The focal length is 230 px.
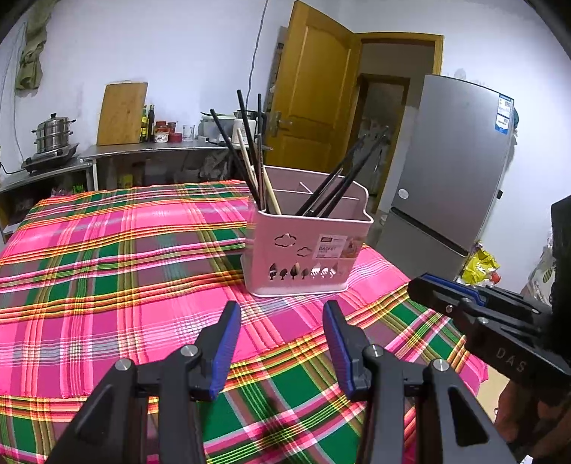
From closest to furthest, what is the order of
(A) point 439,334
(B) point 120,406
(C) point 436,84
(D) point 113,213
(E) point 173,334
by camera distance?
(B) point 120,406 → (E) point 173,334 → (A) point 439,334 → (D) point 113,213 → (C) point 436,84

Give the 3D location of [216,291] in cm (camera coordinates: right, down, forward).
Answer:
(-8.5, 7.2, 26.6)

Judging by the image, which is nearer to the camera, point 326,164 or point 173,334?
point 173,334

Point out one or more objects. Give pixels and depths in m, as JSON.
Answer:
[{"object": "plaid tablecloth", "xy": [96, 274], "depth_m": 0.232}]

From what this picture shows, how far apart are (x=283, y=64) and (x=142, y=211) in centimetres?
146.5

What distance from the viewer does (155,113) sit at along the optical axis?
126.3 centimetres

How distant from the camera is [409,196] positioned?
3.376ft

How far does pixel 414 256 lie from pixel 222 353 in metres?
1.17

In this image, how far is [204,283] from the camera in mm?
273

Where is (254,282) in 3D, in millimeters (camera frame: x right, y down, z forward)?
(-38, 60, 273)

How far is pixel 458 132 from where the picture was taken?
74.9cm

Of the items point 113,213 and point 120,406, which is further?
point 113,213

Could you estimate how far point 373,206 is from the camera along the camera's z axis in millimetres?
3124

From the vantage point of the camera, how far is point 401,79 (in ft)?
7.41

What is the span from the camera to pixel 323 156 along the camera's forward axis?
6.352 feet

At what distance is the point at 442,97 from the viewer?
2.503ft

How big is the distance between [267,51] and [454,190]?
1.72 metres

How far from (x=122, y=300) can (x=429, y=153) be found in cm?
120.6
